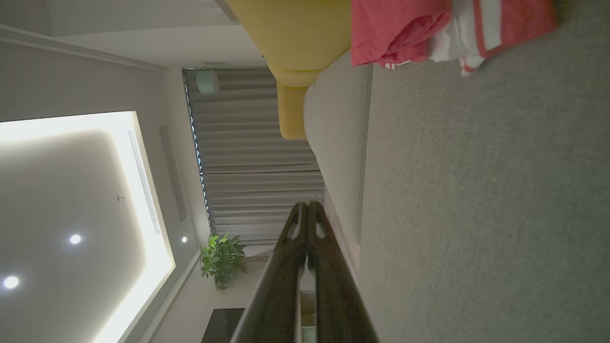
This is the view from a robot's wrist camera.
In this photo, of the spot at x=192, y=289 and the spot at x=301, y=45, the one closer to the camera is the spot at x=301, y=45.
The picture puts the spot at x=479, y=256 at a depth of 0.5 feet.
In camera coordinates, the spot at x=248, y=207 has a depth of 13.4 feet.
Taking depth into account, the spot at x=301, y=45 and the spot at x=248, y=207 are 11.6 feet apart.
The estimated depth of the spot at x=50, y=214 from the camera is 5.8 feet.
Along the optical axis, the spot at x=108, y=126 lies beyond the spot at x=524, y=283 by 7.3 feet.
